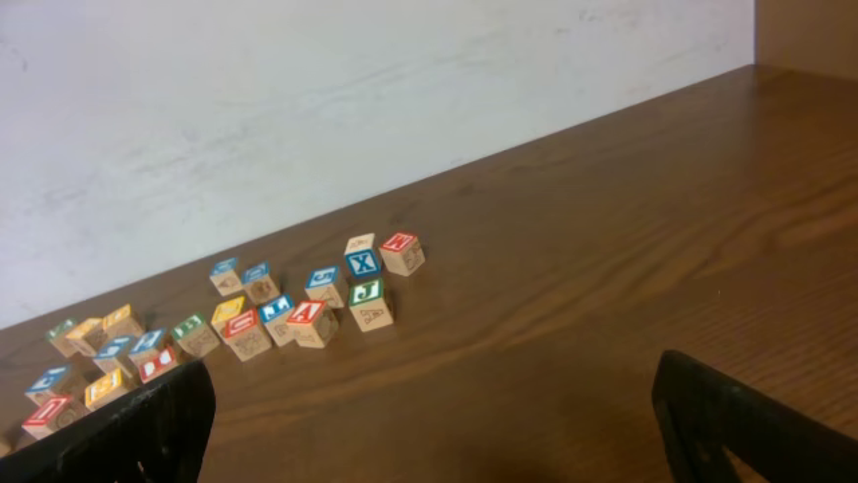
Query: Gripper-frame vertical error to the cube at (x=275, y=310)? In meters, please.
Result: down by 0.153
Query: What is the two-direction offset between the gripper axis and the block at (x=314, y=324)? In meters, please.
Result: left by 0.095 and down by 0.147
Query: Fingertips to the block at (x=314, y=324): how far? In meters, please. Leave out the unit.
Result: 0.293
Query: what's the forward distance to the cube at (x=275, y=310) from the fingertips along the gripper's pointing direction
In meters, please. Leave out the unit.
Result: 0.262
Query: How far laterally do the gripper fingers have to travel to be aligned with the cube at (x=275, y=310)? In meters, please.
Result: left by 0.139
